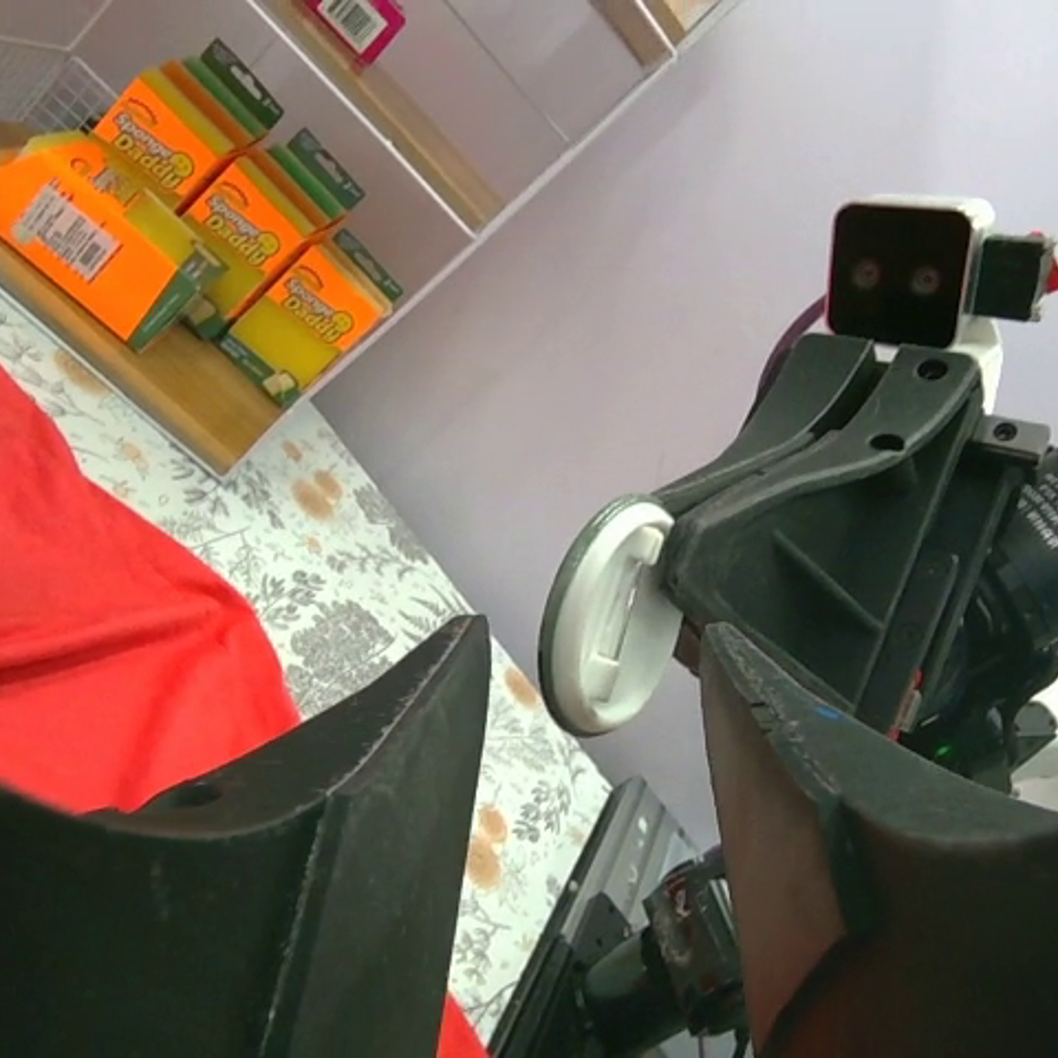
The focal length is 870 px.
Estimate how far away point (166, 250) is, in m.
0.561
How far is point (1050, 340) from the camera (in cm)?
68.7
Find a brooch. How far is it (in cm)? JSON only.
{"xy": [613, 611], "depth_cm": 14.8}
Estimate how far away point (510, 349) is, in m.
0.780
